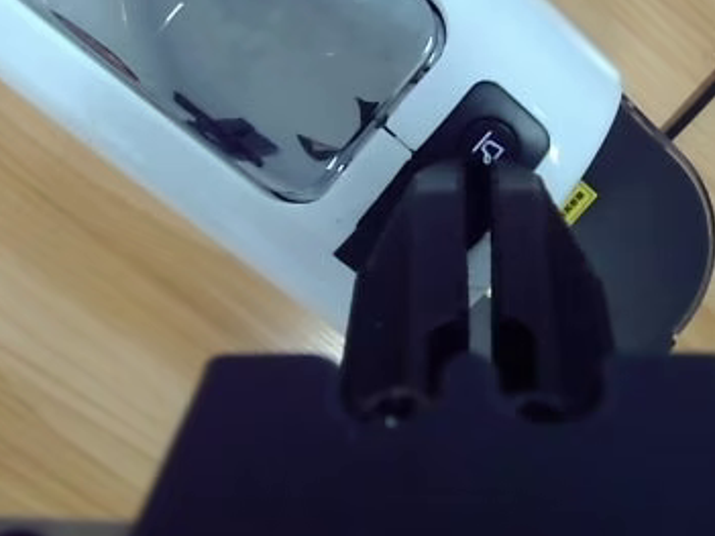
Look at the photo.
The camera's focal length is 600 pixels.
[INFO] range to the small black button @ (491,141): 4.6 inches
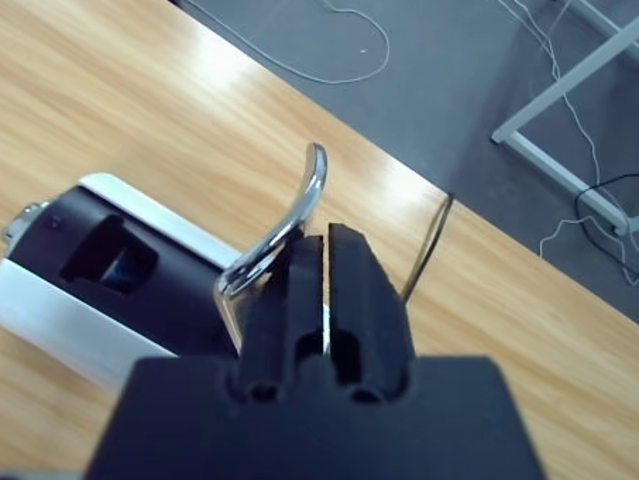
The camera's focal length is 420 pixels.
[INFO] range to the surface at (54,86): 18.2 inches
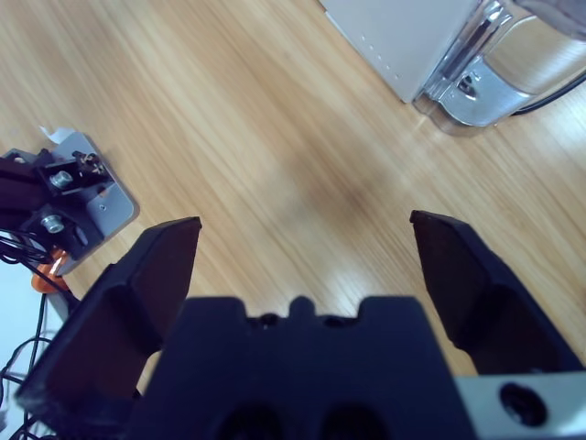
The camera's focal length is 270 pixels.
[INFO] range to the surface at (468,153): 10.2 inches
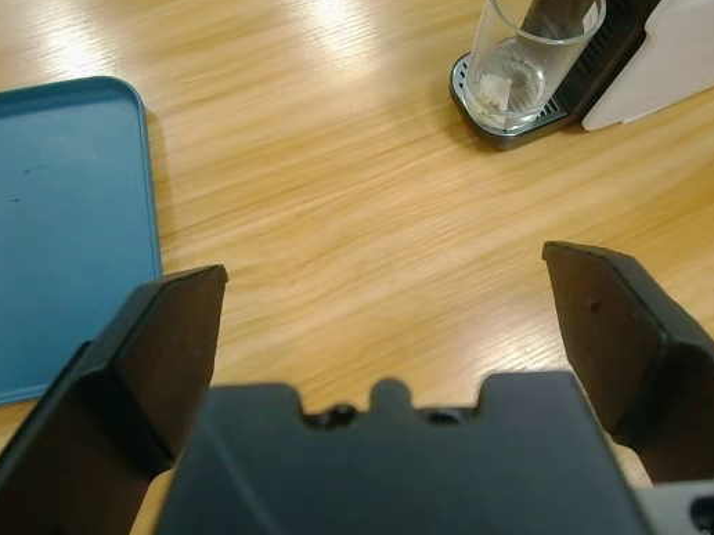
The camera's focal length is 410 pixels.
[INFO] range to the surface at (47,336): 11.1 inches
